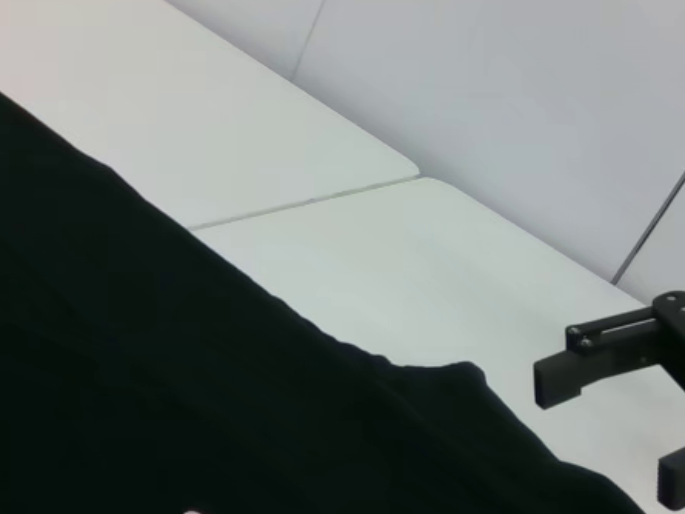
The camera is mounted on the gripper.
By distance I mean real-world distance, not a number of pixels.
**Question:** The point at 176,496 to the point at 682,23, how far?
**Answer:** about 0.595 m

**Question:** So is the point at 682,23 further from the camera than 1.7 m, would you say? Reply YES or NO.
**Answer:** NO

**Question:** How far back from the lens is the point at 527,130?
**Answer:** about 0.858 m

**Question:** Range to the point at 176,496?
**Answer:** about 0.373 m

**Question:** Measure how far the point at 83,183 and the point at 476,194 are from each other.
**Answer:** about 0.435 m

**Question:** What distance is the point at 214,248 from the camera at?
**Answer:** about 0.578 m

**Question:** depth check: the point at 476,194 vs the point at 83,183, which is farther
**Answer:** the point at 476,194

**Question:** From where this photo was taken, how far away is the point at 225,253?
**Answer:** about 0.580 m

